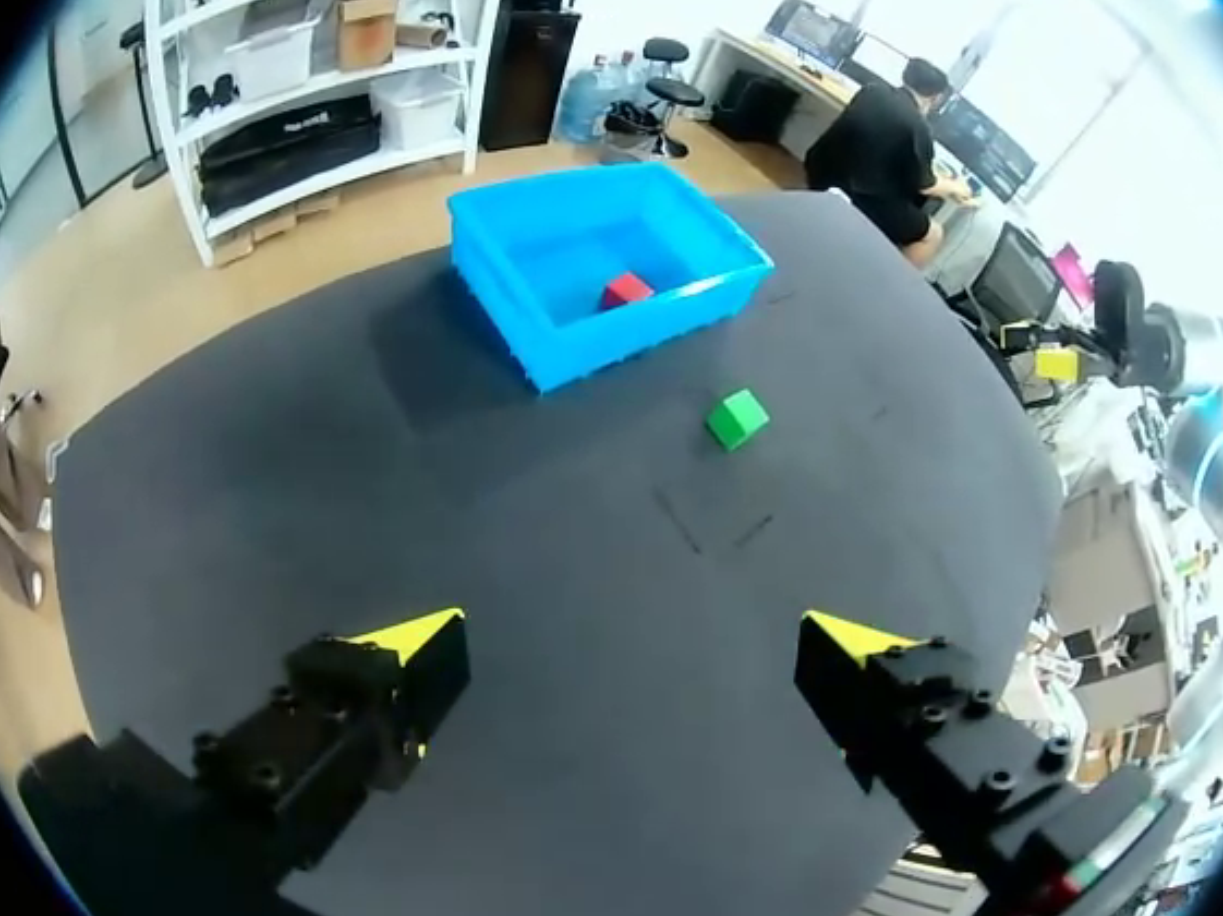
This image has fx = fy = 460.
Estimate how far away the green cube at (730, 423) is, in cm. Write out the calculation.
Physical size ~ 4.1 cm
Endpoints: (715, 436), (757, 402)
Apparent size = sqrt((757 - 715)**2 + (436 - 402)**2) = 54 px
Depth = focal length * physical size / apparent size = 460 * 4.1 / 54 = 34.9 cm
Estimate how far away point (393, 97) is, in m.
1.101
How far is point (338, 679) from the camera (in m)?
0.063
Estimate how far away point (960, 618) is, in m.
0.337
